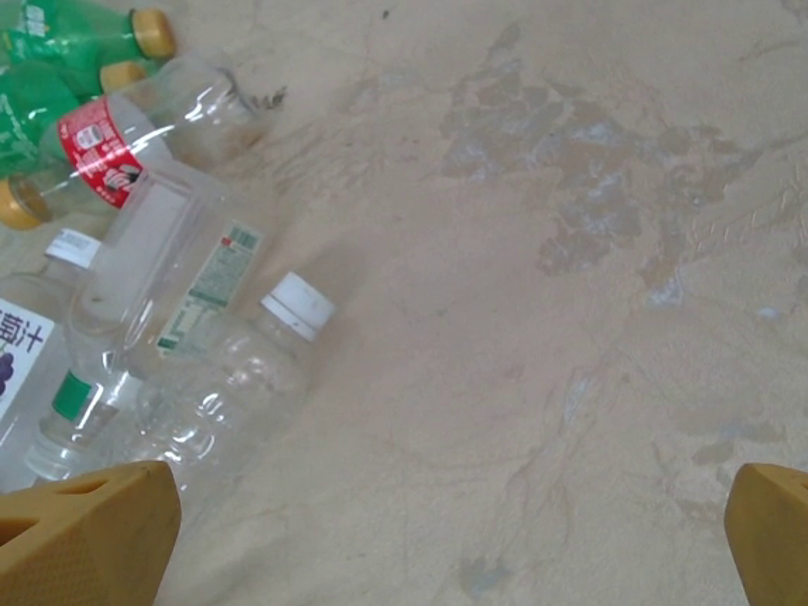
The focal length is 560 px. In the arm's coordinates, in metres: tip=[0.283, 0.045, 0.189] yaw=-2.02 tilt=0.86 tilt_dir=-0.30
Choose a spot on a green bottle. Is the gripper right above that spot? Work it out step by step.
Green bottle: at (61, 28)
Spot straight below the gripper: (520, 504)
Gap right in the image ≈ -0.276 m
Gap up in the image ≈ 0.284 m
Image right, in the arm's axes = (cos(yaw), sin(yaw)) = (cos(-2.02), sin(-2.02)) = (-0.434, -0.901)
Image up, in the arm's axes = (-sin(yaw), cos(yaw)) = (0.901, -0.434)
Move = gap right × image right + gap up × image up = -0.276 × (-0.434, -0.901) + 0.284 × (0.901, -0.434) = (0.376, 0.125) m
Target = tip + move = (0.283, 0.045) + (0.376, 0.125) = (0.659, 0.170) m
Length of the move = √(0.376² + 0.125²) = 0.396 m
Lined up (within 0.02 m)? 0.396 ≥ 0.02, so no
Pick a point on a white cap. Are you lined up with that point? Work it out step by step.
White cap: at (299, 306)
Spot straight below the gripper: (520, 504)
Gap right in the image ≈ -0.095 m
Gap up in the image ≈ 0.086 m
Image right, in the arm's axes = (cos(yaw), sin(yaw)) = (cos(-2.02), sin(-2.02)) = (-0.434, -0.901)
Image up, in the arm's axes = (-sin(yaw), cos(yaw)) = (0.901, -0.434)
Move = gap right × image right + gap up × image up = -0.095 × (-0.434, -0.901) + 0.086 × (0.901, -0.434) = (0.119, 0.048) m
Target = tip + move = (0.283, 0.045) + (0.119, 0.048) = (0.402, 0.093) m
Length of the move = √(0.119² + 0.048²) = 0.128 m
Lined up (within 0.02 m)? 0.128 ≥ 0.02, so no
